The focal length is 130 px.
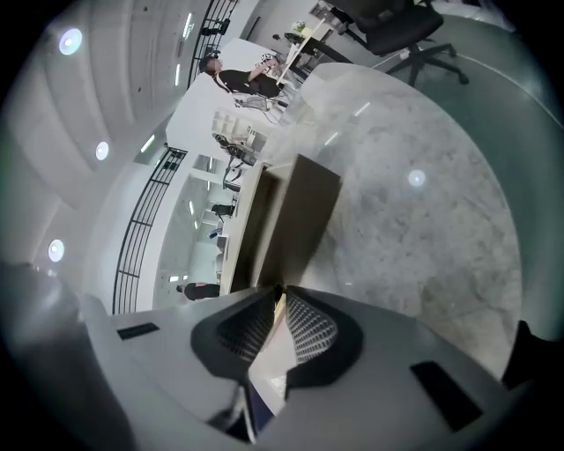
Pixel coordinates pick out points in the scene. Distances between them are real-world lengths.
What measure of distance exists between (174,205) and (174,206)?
3.1 centimetres

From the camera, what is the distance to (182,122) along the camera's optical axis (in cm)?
289.0

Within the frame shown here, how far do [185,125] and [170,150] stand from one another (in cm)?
150.9

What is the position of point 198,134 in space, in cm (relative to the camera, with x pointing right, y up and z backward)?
(-267.5, 278.2, -333.9)

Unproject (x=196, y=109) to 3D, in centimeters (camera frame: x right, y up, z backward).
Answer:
(-239.4, 312.4, -263.3)

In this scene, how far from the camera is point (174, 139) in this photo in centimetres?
337.2

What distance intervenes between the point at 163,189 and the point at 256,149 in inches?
130.66

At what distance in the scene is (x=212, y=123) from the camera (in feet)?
10.144

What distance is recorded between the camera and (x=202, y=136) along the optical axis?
11.273 feet

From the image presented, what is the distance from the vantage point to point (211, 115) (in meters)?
2.871

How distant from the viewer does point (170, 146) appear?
3.596 meters

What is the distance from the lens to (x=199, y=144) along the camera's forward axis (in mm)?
3698

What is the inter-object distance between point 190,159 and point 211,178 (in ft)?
3.492

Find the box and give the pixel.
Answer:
(300, 220)

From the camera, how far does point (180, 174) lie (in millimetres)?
3605
